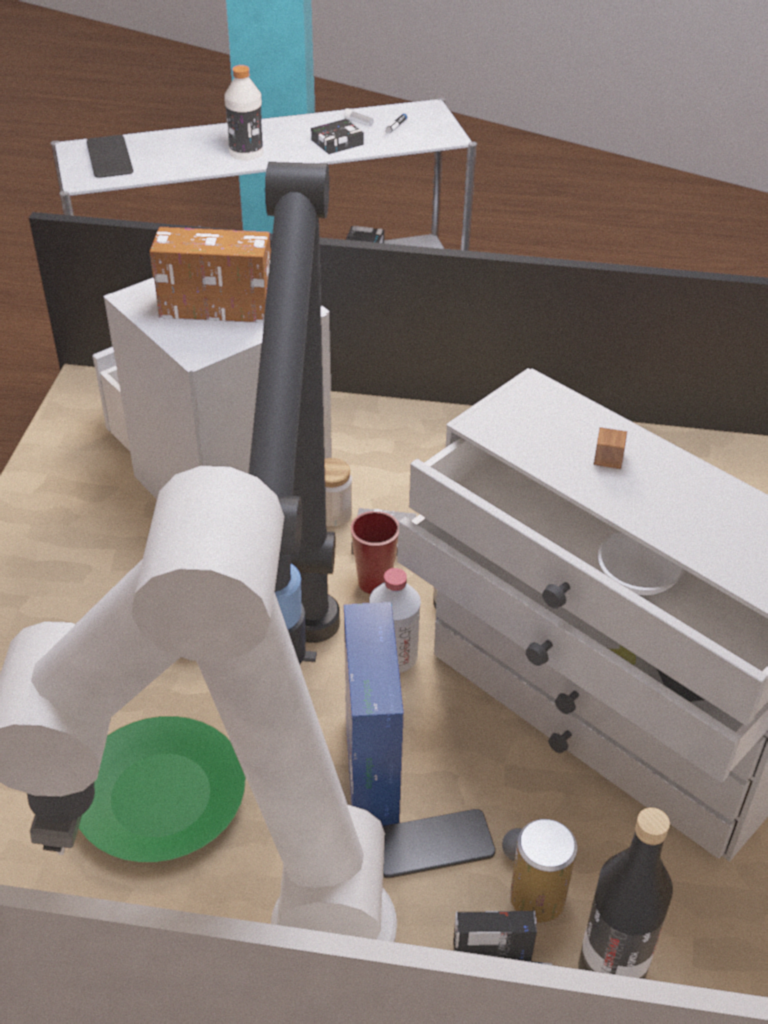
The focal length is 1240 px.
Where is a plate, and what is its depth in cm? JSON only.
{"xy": [163, 789], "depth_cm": 157.0}
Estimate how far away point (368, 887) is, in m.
1.299
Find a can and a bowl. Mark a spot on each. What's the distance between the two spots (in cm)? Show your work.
Can: pixel (543, 869), depth ≈ 136.4 cm
Bowl: pixel (636, 565), depth ≈ 140.5 cm
Gap across the image ≈ 35.1 cm
Depth gap = 140.5 − 136.4 = 4.1 cm
Total distance = √(gap across the image² + depth gap²) = √(35.1² + 4.1²) = 35.3 cm
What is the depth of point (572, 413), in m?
1.489
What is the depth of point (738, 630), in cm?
134.0
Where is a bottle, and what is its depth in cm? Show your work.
Position in the image: (629, 904)
Opposite edges: (597, 884), (670, 902)
Apparent span = √((670 − 597)² + (902 − 884)²) = 75 px
True span ≈ 7.5 cm
Distance = focal length × true span ÷ apparent span = 1240 × 7.5 ÷ 75 = 124.0 cm
